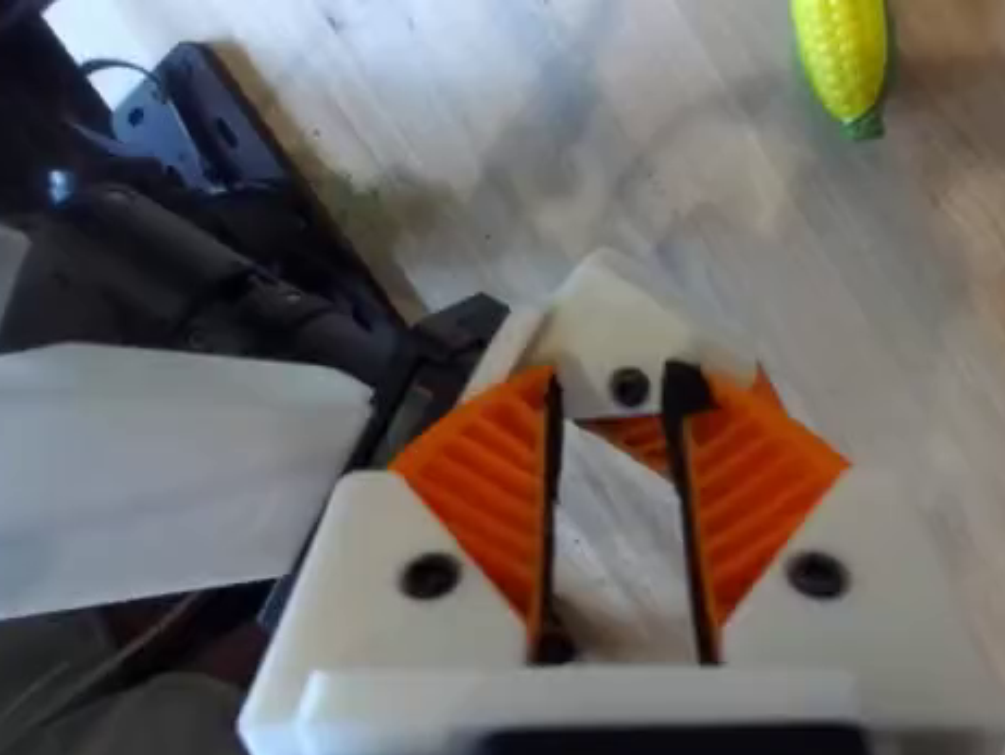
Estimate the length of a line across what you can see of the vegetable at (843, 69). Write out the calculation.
True size ≈ 3.2 cm
Edges: (803, 69), (888, 69)
Size in the image = 888 − 803 = 85 px
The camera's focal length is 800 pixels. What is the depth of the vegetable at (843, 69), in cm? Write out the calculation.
Distance from the camera = focal length × true size ÷ size in the image = 800 × 3.2 ÷ 85 = 30.1 cm
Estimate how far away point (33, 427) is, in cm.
15.0
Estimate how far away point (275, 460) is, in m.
0.192
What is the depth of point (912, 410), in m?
0.367
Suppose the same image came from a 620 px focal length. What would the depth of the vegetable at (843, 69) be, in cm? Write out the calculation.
Distance from the camera = focal length × true size ÷ size in the image = 620 × 3.2 ÷ 85 = 23.3 cm
